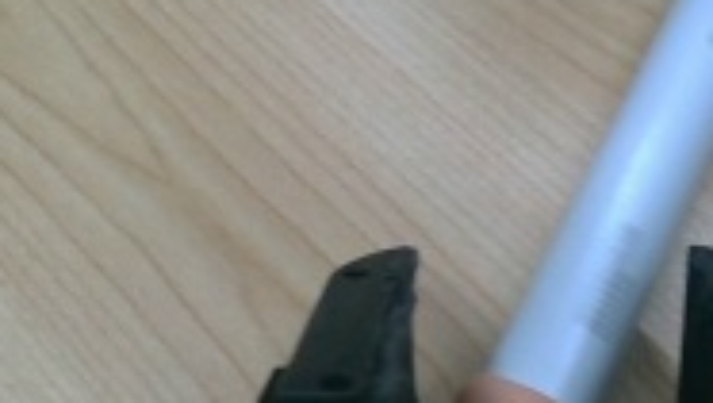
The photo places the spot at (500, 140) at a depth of 0.127 meters.
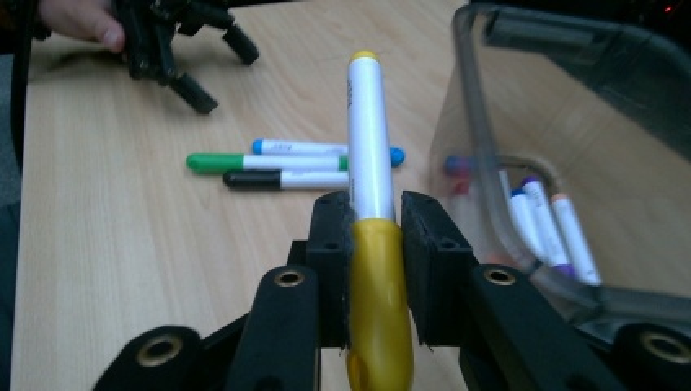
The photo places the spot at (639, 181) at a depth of 0.260 meters.
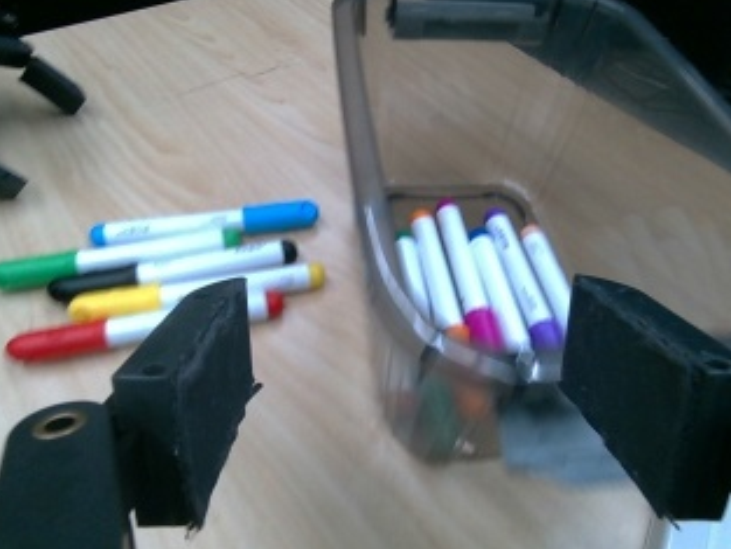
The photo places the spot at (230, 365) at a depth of 0.088 meters.
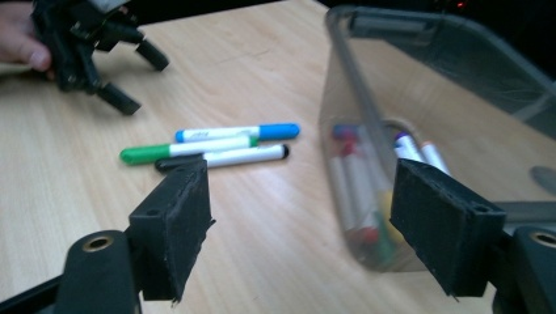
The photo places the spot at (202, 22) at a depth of 0.495 meters.
